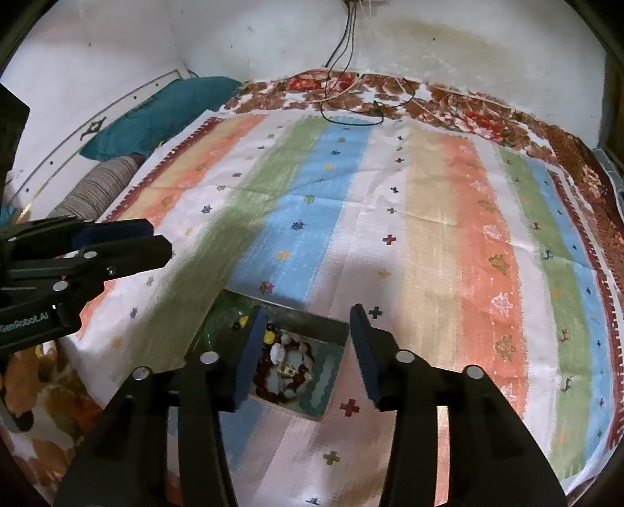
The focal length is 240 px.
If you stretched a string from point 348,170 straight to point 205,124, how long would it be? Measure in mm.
Somewhere around 605 mm.

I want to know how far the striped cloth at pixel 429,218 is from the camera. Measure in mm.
About 341 mm from the camera.

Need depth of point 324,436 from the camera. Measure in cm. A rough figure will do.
Maybe 18 cm.

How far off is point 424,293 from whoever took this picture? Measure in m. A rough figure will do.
0.27 m or so.

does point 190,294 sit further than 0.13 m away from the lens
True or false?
true

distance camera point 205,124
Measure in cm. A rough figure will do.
I'd say 71 cm.

